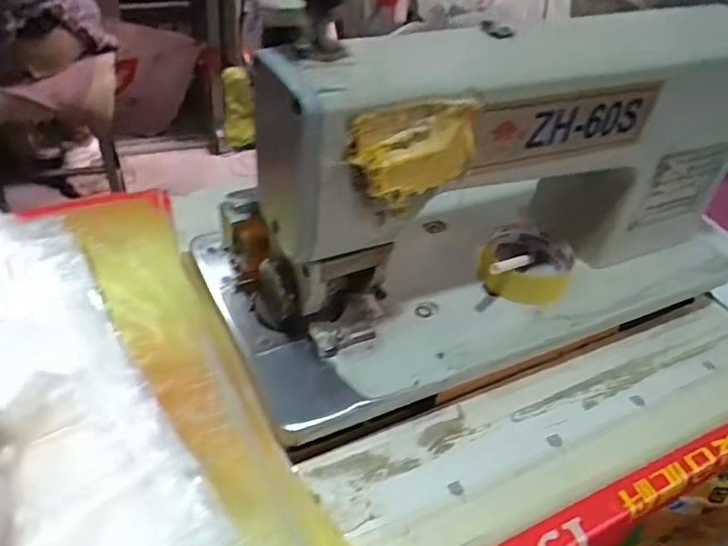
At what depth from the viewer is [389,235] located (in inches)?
16.02

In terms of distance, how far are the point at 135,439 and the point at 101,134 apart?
1.275 meters

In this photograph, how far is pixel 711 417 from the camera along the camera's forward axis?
0.515 metres

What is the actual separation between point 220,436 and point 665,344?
17.50 inches

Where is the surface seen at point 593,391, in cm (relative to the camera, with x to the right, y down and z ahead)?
(20.4, 10.7, 50.8)

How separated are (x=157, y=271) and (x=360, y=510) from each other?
0.924ft

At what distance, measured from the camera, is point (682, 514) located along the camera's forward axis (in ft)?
2.393

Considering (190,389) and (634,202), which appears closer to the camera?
(190,389)

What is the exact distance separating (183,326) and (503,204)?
35.1 cm

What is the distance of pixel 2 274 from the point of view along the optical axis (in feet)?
1.500

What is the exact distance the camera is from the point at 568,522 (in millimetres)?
409

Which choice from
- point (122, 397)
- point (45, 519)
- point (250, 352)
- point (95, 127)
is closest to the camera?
point (45, 519)

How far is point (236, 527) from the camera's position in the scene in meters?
0.342

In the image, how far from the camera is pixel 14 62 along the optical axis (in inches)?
48.30

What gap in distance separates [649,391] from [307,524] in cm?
33.5

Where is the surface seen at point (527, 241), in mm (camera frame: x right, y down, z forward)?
(161, -30, 576)

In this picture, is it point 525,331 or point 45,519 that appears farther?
point 525,331

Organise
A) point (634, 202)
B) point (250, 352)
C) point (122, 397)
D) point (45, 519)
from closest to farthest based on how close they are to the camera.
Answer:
point (45, 519)
point (122, 397)
point (250, 352)
point (634, 202)

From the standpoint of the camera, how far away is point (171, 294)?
49.9cm

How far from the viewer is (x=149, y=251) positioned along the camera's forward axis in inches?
21.39

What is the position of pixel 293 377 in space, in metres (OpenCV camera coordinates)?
(-0.055, 0.081, 0.433)

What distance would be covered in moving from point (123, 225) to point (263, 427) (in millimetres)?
286
